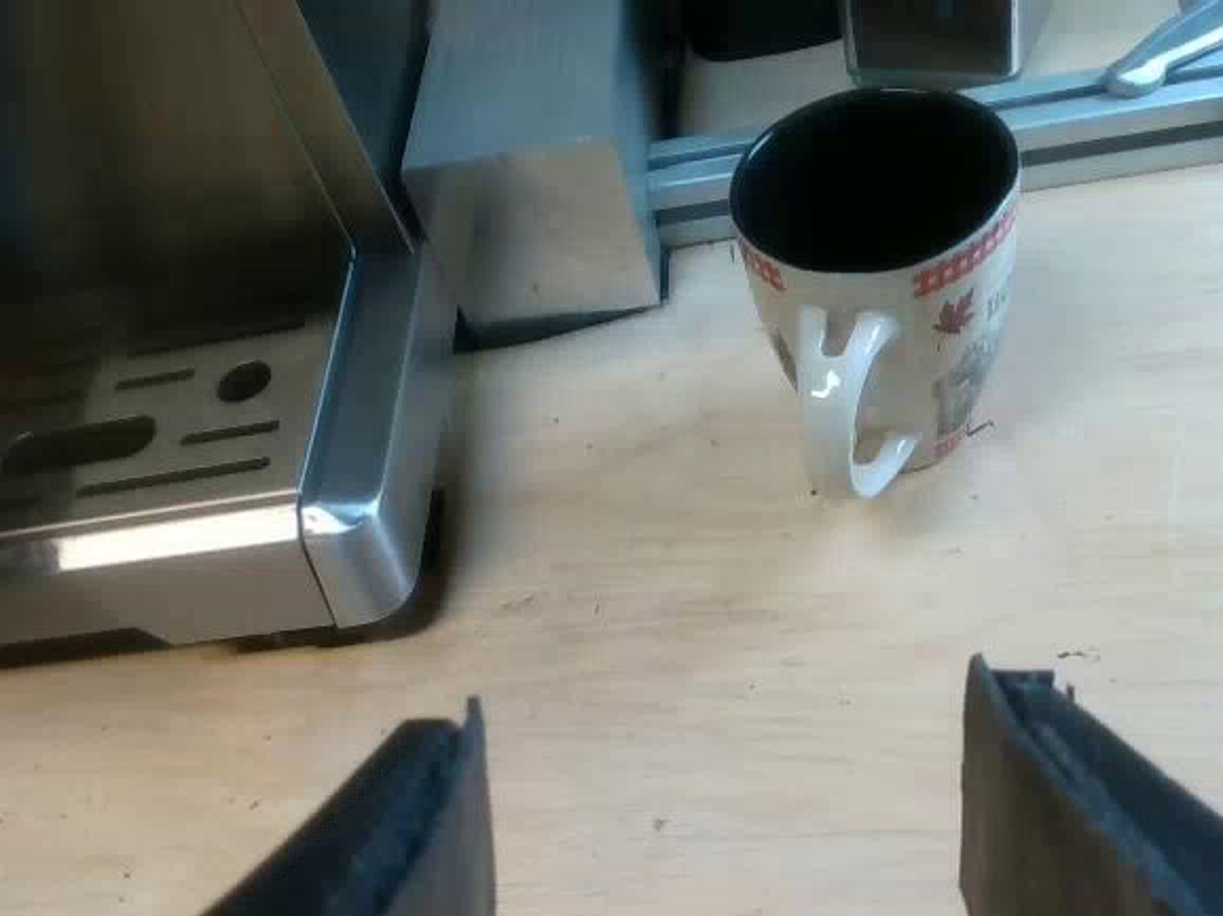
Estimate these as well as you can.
1. What's the depth of the mug in this frame, in cm?
34 centimeters
2. For a two-finger grasp, how wide is the mug, in cm?
7 centimeters
3. What's the real length of the mug, longest dimension, in cm?
12 centimeters
